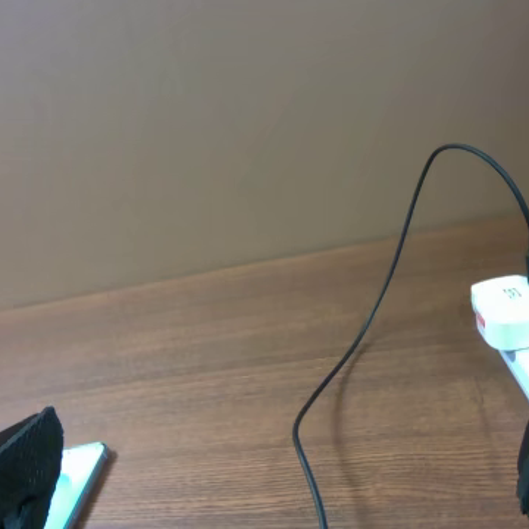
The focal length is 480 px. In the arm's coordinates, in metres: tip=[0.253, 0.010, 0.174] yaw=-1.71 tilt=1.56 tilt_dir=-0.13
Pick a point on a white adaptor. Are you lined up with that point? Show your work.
White adaptor: pixel (528, 315)
Spot straight below the gripper: below the picture
Gap right in the picture ≈ 0.131 m
Gap up in the picture ≈ 0.205 m
Picture right, in the arm's axes = (cos(yaw), sin(yaw)) = (cos(-1.71), sin(-1.71)) = (-0.139, -0.990)
Picture up, in the arm's axes = (-sin(yaw), cos(yaw)) = (0.990, -0.139)
Move = gap right · picture right + gap up · picture up = 0.131 · (-0.139, -0.990) + 0.205 · (0.990, -0.139) = (0.185, -0.158) m
Goal = tip + move = (0.253, 0.010) + (0.185, -0.158) = (0.438, -0.148) m
Distance to move = √(0.185² + (-0.158)²) = 0.243 m
Lined up (within 0.02 m)? 0.243 ≥ 0.02, so no
